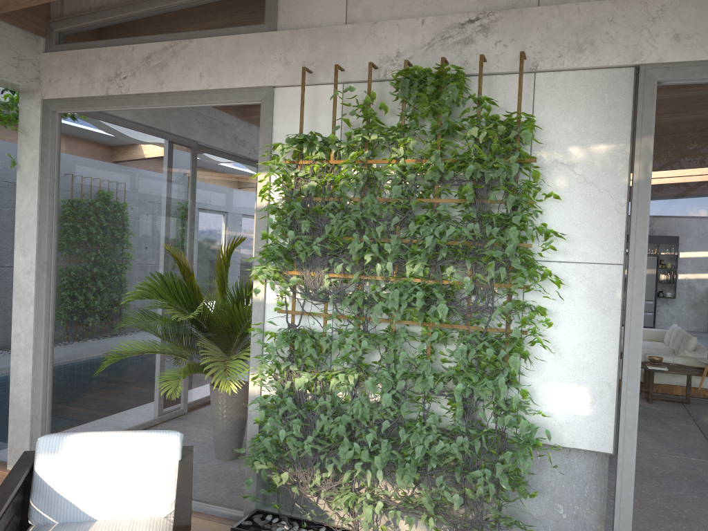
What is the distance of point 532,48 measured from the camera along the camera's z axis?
3.13 m

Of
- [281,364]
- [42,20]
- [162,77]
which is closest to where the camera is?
[281,364]

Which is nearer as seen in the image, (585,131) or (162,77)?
(585,131)

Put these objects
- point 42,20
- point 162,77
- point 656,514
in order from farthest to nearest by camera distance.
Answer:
point 42,20
point 162,77
point 656,514

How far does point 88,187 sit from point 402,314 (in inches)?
95.1

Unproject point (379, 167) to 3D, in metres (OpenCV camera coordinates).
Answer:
(0.14, -0.55, 3.46)

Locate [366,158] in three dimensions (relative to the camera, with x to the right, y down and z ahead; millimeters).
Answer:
(65, -576, 3309)

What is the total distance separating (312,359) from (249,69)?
1.78m

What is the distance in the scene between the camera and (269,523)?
3.62m

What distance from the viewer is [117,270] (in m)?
4.14

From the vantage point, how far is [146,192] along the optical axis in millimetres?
4052

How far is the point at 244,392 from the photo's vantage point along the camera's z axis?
12.5 ft

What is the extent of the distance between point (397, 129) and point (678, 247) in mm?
1495

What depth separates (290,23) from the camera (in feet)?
12.0

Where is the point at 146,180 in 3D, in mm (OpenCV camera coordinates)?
(-1367, -559, 4048)

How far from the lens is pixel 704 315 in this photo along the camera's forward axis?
2.91 meters

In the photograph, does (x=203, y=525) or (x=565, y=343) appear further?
(x=203, y=525)

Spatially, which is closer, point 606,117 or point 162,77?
point 606,117

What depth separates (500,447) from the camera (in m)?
3.07

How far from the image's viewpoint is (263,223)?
3.70 metres

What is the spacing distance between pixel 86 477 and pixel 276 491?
1126 millimetres

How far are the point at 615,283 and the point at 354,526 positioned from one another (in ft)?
6.22

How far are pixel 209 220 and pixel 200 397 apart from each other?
1124 millimetres
